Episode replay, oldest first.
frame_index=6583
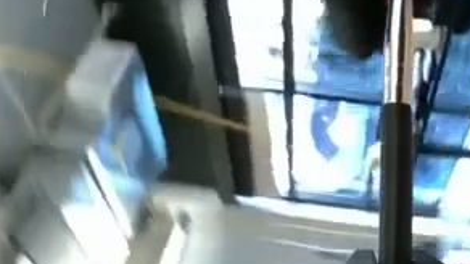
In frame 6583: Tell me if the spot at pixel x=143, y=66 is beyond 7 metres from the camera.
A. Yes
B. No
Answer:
B
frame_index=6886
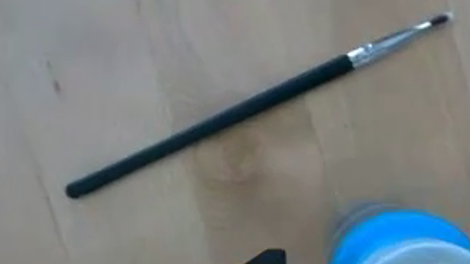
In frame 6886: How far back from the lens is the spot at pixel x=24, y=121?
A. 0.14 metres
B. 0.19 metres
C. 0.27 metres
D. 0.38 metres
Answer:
B
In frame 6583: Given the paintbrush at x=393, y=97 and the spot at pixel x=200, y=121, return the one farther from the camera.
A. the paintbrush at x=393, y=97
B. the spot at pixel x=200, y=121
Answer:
B
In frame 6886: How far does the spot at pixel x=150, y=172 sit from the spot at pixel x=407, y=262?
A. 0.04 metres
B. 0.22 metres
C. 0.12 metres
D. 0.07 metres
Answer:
C
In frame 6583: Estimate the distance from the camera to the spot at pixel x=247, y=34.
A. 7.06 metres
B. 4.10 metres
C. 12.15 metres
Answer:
B
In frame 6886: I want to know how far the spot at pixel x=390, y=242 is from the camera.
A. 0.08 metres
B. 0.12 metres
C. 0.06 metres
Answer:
A
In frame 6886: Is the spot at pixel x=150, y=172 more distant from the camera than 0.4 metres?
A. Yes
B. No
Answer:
B
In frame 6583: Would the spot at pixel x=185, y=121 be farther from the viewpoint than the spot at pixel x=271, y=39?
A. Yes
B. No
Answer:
A
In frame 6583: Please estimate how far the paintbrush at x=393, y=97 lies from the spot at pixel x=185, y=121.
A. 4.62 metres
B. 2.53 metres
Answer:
A
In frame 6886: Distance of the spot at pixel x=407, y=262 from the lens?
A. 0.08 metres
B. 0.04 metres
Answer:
A
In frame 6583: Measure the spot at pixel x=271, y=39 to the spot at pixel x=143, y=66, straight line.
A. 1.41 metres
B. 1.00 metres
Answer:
B
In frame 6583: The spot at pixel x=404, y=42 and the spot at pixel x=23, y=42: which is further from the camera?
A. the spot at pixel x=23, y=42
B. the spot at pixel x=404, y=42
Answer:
A
